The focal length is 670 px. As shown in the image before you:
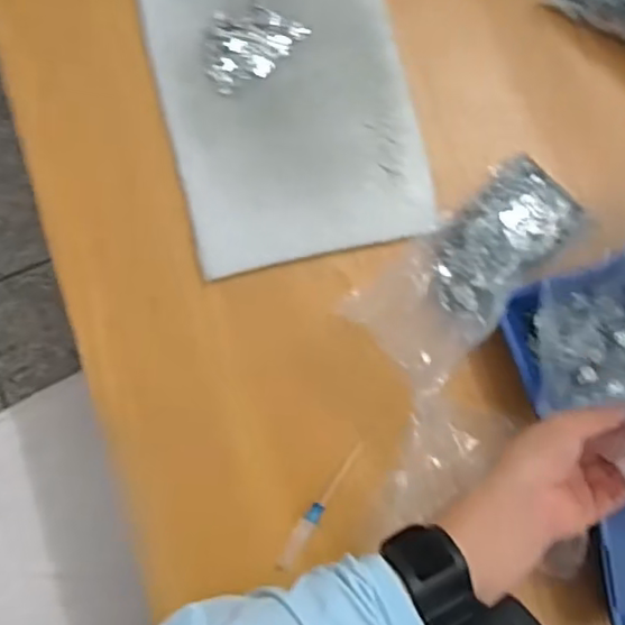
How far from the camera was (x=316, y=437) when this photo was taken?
21.18 inches

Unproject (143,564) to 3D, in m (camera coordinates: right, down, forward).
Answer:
(-0.125, 0.185, 0.515)

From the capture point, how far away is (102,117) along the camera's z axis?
564mm

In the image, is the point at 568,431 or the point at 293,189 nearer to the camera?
the point at 568,431

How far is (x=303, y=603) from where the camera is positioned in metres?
0.340

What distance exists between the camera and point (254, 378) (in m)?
0.542

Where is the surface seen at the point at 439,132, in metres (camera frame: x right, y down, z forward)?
(0.111, -0.157, 0.575)

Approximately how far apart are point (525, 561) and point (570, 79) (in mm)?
418

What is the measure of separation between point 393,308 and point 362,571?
0.189m

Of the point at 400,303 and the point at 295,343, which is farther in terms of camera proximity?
the point at 295,343

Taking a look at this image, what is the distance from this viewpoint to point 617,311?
0.523 m

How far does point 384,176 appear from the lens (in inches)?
21.94

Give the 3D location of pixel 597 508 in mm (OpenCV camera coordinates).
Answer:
(183, 125, 431)

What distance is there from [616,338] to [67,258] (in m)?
0.444

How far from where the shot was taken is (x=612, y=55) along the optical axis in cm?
57.5

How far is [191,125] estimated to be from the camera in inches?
21.68

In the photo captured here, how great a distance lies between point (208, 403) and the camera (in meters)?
0.538

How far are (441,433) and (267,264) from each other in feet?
0.633

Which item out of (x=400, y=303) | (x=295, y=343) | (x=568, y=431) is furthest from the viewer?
(x=295, y=343)

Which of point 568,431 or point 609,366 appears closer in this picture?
point 568,431

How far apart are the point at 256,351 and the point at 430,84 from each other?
28.0cm

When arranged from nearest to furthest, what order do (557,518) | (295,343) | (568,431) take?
(557,518), (568,431), (295,343)

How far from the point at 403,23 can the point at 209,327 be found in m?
0.320
